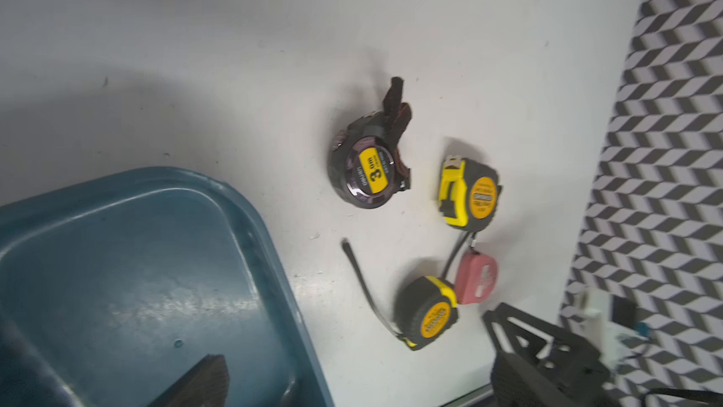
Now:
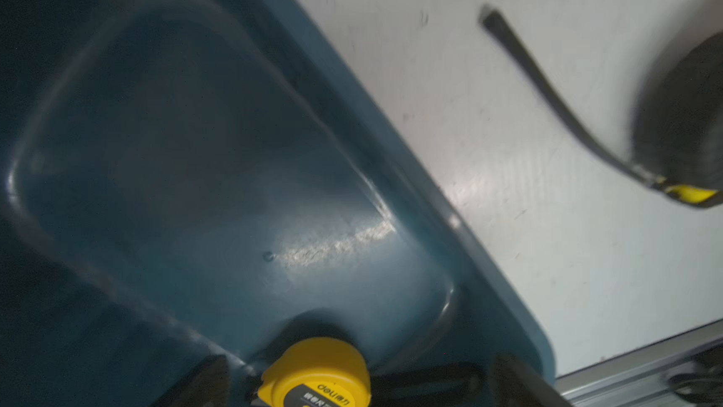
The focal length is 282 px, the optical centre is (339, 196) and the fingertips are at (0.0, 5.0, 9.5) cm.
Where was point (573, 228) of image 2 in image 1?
[362, 351]
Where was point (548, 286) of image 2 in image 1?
[346, 384]
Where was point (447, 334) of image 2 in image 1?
out of view
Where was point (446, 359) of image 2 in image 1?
out of view
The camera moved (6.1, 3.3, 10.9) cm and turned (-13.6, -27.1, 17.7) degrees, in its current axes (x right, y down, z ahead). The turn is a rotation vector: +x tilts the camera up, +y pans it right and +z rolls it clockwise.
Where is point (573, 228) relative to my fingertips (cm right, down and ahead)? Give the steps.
Match in image 1: (362, 351)
Lens distortion: small, but non-square pixels can throw off triangulation
Depth by eye ≈ 17.0 cm
Right of the camera ≈ 14.1 cm
Down from the camera ≈ 1.7 cm
From the fingertips = (right, down, depth) - fingertips = (14.1, 1.7, 17.0) - (0.0, 5.0, 9.5) = (14.1, -3.3, 7.5) cm
Between the fingers? no
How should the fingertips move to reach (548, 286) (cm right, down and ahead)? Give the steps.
Match in image 1: (346, 384)
Lens distortion: small, but non-square pixels can throw off triangulation
Depth by eye ≈ 18.4 cm
Right of the camera ≈ 13.6 cm
Down from the camera ≈ 5.5 cm
From the fingertips = (right, down, depth) - fingertips = (13.6, 5.5, 18.4) - (0.0, 5.0, 9.5) = (13.6, 0.5, 8.9) cm
Between the fingers? no
